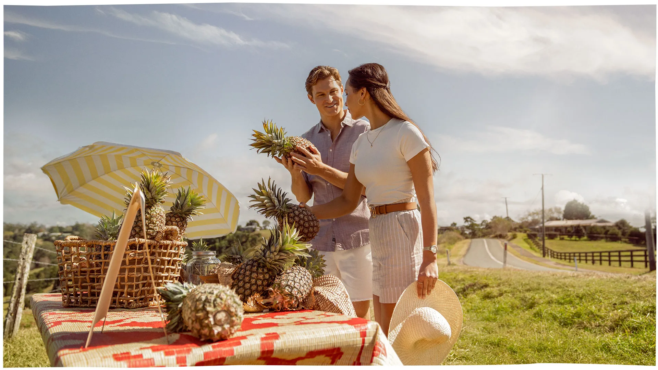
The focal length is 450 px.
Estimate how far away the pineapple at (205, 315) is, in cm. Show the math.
Opposite edges: (166, 310), (243, 312)
Physical span ~ 19.6 cm
Span in the image = sqrt((243 - 166)**2 + (312 - 310)**2) = 77 px
Distance from the camera = focal length * physical span / span in the image = 450 * 19.6 / 77 = 114.5 cm
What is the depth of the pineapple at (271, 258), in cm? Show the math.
Opposite edges: (230, 287), (298, 233)
Physical span ~ 31.6 cm
Span in the image = sqrt((298 - 230)**2 + (287 - 233)**2) = 87 px
Distance from the camera = focal length * physical span / span in the image = 450 * 31.6 / 87 = 163.4 cm
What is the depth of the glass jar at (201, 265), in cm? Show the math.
Opposite edges: (187, 263), (219, 263)
Physical span ~ 15.9 cm
Span in the image = 219 - 187 = 32 px
Distance from the camera = focal length * physical span / span in the image = 450 * 15.9 / 32 = 223.6 cm
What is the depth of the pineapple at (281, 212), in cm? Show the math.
Opposite edges: (252, 188), (312, 239)
Physical span ~ 35.4 cm
Span in the image = sqrt((312 - 252)**2 + (239 - 188)**2) = 79 px
Distance from the camera = focal length * physical span / span in the image = 450 * 35.4 / 79 = 201.6 cm
